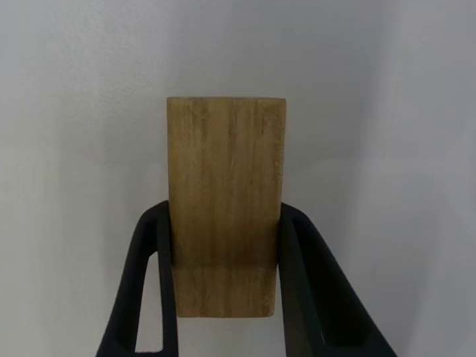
The breadth of the rectangular block at (226, 131) is about 2.7 cm.
In the real world, the longest dimension of the rectangular block at (226, 131) is about 5.7 cm.
In camera coordinates, the rectangular block at (226, 131) has a depth of 9.9 cm.
